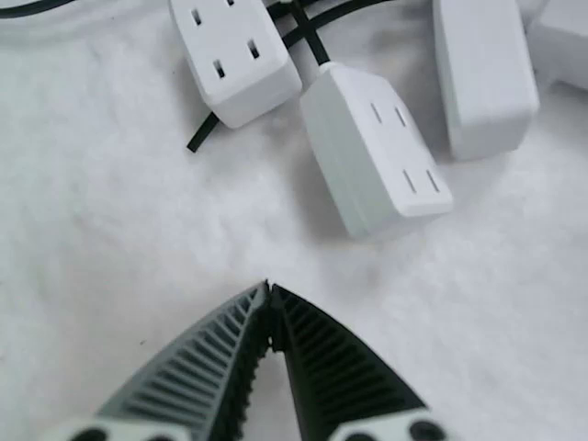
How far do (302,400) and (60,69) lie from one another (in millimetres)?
135

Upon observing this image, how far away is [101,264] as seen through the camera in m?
0.138

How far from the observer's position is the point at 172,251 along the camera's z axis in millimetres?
133

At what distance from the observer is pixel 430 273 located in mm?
118

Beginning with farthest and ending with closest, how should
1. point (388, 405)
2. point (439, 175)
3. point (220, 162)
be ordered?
point (220, 162)
point (439, 175)
point (388, 405)

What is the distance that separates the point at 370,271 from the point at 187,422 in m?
0.063

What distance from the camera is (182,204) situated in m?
0.134

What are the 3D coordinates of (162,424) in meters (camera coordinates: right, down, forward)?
(-0.023, 0.039, 0.078)

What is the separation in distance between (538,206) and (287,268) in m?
0.072

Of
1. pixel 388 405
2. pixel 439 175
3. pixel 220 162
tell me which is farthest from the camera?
pixel 220 162

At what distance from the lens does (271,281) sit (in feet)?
0.408

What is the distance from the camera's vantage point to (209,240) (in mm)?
131

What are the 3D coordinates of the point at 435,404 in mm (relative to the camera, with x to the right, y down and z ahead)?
(42, 52, 116)

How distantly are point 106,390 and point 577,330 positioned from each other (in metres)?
0.140

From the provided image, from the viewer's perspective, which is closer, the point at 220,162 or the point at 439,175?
the point at 439,175

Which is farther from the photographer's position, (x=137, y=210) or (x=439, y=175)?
(x=137, y=210)

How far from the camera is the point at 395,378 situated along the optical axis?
3.60 inches

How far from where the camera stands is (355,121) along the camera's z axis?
9.6 centimetres

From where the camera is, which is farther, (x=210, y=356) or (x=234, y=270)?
(x=234, y=270)

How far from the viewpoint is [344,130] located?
9.8 centimetres

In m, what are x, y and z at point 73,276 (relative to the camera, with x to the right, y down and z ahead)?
(-0.070, 0.020, 0.140)

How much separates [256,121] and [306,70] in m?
0.022

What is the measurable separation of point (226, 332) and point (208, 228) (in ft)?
0.122
